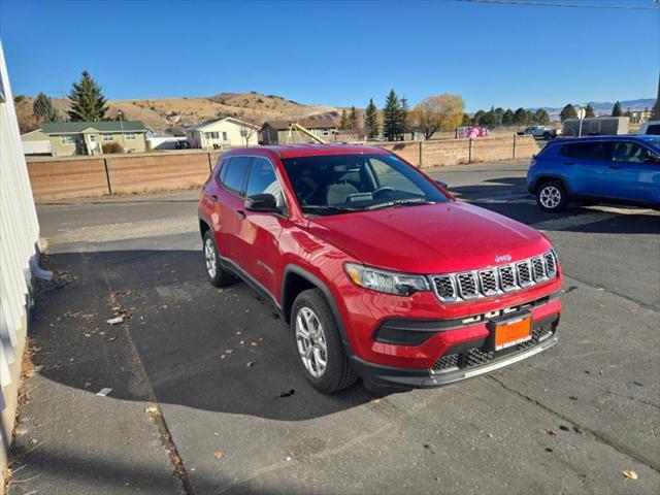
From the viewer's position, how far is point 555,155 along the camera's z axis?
1040 centimetres

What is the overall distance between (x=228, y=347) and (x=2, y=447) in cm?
186

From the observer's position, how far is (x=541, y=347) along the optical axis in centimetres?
306

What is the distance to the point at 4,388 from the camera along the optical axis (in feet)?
9.77

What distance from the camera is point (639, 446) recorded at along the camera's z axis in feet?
8.94

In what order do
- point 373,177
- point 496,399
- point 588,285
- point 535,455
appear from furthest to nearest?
point 588,285
point 373,177
point 496,399
point 535,455

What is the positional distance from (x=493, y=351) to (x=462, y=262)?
0.61 m

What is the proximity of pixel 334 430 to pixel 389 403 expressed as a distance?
1.66 ft

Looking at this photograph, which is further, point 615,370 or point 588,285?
point 588,285

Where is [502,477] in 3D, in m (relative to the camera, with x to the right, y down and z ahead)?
(0.98, 1.31, 2.47)

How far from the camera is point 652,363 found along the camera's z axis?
12.1ft

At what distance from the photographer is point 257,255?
163 inches

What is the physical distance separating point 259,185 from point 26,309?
9.60 ft

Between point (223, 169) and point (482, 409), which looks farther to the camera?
point (223, 169)

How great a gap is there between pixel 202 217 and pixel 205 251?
47cm

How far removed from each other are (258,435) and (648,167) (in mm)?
9246

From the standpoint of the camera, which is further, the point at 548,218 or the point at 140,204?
the point at 140,204

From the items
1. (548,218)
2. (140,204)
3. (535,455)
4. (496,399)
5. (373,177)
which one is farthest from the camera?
(140,204)

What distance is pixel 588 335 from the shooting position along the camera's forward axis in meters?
4.24

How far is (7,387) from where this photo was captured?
10.0ft

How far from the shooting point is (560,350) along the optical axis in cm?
395

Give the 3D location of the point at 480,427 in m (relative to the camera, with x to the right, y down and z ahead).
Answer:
(1.00, 1.20, 2.92)

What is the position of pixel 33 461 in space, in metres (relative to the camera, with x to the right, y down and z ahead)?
(-1.82, 1.31, 2.68)
